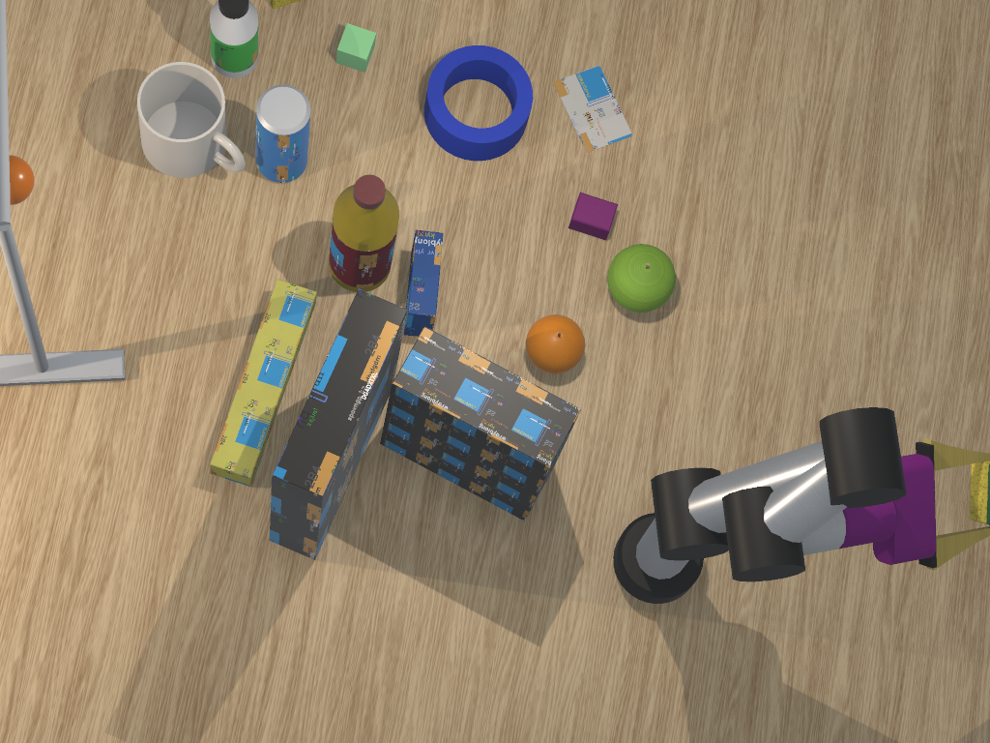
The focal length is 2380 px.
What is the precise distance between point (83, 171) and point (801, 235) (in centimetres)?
74.3

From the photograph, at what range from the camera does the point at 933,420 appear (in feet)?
7.97

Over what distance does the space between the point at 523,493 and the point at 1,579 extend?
1.669ft

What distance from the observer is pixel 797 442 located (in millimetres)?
2409

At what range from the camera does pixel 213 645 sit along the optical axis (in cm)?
228.9

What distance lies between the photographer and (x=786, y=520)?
80.62 inches

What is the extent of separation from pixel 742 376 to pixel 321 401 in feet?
1.69

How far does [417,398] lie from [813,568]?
0.47 metres

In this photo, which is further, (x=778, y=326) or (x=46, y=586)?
(x=778, y=326)

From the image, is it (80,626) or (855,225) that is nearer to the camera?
(80,626)

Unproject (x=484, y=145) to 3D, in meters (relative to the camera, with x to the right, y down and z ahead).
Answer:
(-0.010, -0.230, 2.427)

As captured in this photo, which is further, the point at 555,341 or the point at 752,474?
the point at 555,341

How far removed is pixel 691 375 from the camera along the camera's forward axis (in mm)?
2419

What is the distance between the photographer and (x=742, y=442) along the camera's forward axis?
2.40 metres

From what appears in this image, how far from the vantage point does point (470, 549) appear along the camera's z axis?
234.3 centimetres

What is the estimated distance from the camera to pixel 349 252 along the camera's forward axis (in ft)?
7.57

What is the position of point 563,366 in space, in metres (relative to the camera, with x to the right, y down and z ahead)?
(0.068, -0.005, 2.366)
